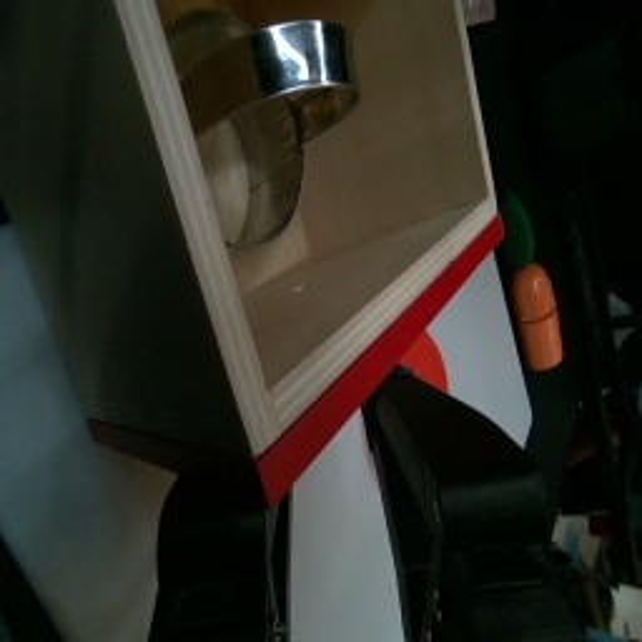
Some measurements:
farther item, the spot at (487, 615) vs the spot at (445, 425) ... the spot at (445, 425)
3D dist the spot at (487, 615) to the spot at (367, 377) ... 0.048 m
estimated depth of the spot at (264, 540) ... 0.073 m
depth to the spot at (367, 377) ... 0.102 m
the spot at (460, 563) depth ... 0.072 m
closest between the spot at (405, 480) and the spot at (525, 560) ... the spot at (525, 560)
